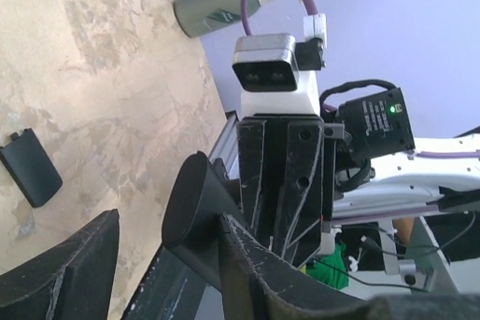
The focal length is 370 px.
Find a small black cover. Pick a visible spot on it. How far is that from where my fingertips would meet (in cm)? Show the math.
Where the fingertips would meet: pixel (167, 220), depth ≈ 14.8 cm
Small black cover: pixel (24, 157), depth ≈ 28.5 cm
Ahead = object depth - fingertip depth = 28.5 - 14.8 = 13.7 cm
Right of the fingertips ≈ -12.0 cm
Down from the fingertips ≈ -2.6 cm
Total distance = √(ahead² + right² + down²) = √(13.7² + (-12.0)² + (-2.6)²) = 18.4 cm
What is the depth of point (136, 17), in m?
0.51
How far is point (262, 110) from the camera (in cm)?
28.7
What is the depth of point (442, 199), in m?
0.50
